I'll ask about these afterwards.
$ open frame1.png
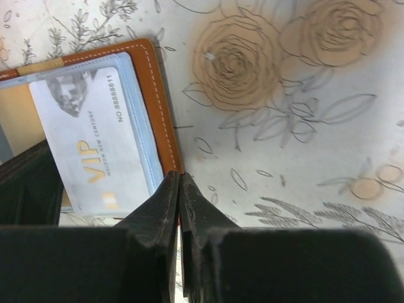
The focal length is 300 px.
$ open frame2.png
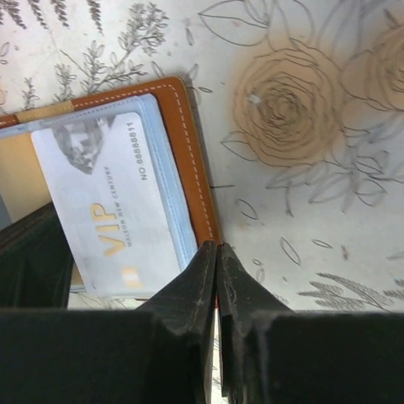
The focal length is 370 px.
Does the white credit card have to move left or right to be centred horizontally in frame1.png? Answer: right
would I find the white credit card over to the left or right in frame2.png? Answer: left
